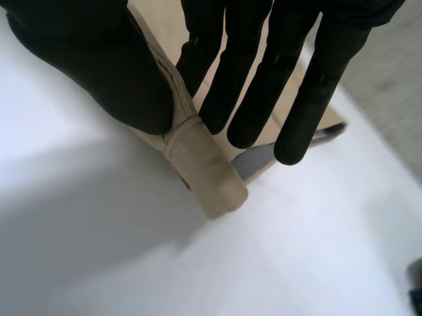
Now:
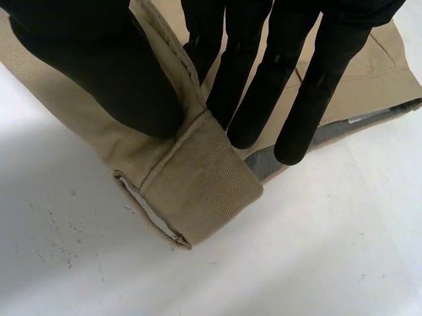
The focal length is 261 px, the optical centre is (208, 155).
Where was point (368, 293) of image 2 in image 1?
out of view
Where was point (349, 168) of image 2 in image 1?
[262, 280]
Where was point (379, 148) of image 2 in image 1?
[291, 241]
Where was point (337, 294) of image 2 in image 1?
out of view
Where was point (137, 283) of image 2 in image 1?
out of view
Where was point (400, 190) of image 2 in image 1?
[324, 290]
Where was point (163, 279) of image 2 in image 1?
out of view
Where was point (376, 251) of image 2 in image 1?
out of view
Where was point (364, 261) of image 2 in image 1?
out of view
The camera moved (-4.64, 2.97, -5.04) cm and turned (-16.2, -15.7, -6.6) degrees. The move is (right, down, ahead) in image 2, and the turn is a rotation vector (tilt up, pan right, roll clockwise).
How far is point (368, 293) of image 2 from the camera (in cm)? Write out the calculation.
Same point in image 1: out of view, so can't triangulate
Depth by eye ≈ 20.3 cm
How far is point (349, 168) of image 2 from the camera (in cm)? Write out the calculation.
Same point in image 1: (262, 280)
Lens distortion: small
Without the rotation = (262, 280) rotated by (16.2, 15.7, 6.6) degrees = (323, 214)
Parallax in y = 214 - 168 = 46 px
Pixels from centre = 214 - 155 = 59 px
Depth = (focal length * move down - pixels from centre * move ahead) / parallax = (261 * 2.97 - 59 * (-5.04)) / 46 = (775.17 - (-297.36)) / 46 = 1072.53 / 46 = 23.3 cm
